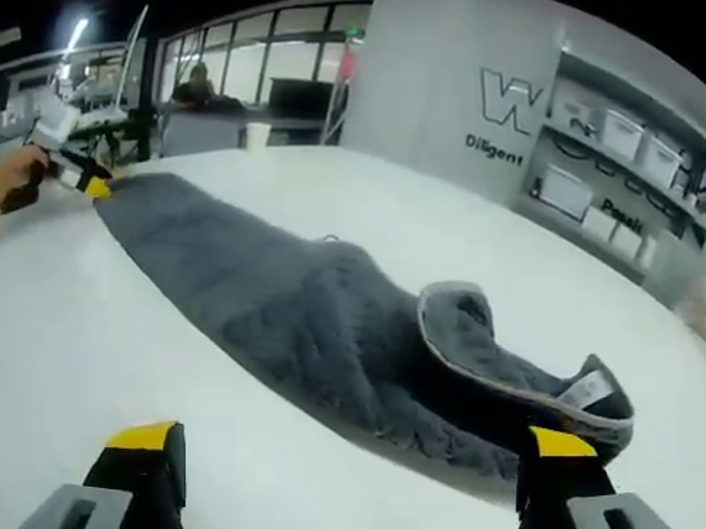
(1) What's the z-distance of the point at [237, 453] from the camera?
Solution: About 14.0 centimeters.
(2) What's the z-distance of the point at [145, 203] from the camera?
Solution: About 37.7 centimeters.
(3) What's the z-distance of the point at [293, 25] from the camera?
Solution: About 332.1 centimeters.
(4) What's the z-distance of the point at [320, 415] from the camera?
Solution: About 17.5 centimeters.
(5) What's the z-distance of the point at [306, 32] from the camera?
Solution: About 327.9 centimeters.
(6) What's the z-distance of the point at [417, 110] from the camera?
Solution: About 247.3 centimeters.
